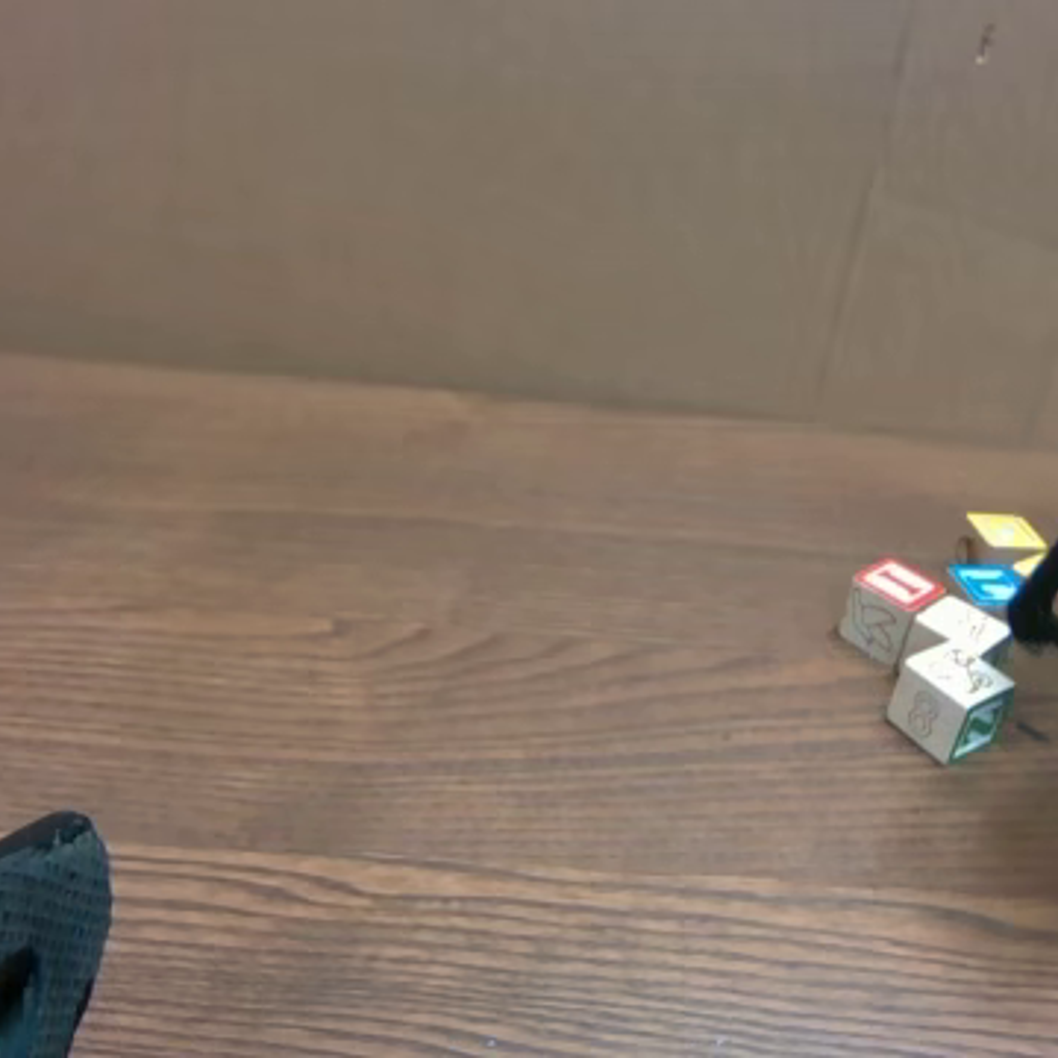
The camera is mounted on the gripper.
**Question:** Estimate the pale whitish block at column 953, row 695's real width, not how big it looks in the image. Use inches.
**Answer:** 1.7 in

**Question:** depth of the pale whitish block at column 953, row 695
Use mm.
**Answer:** 348 mm

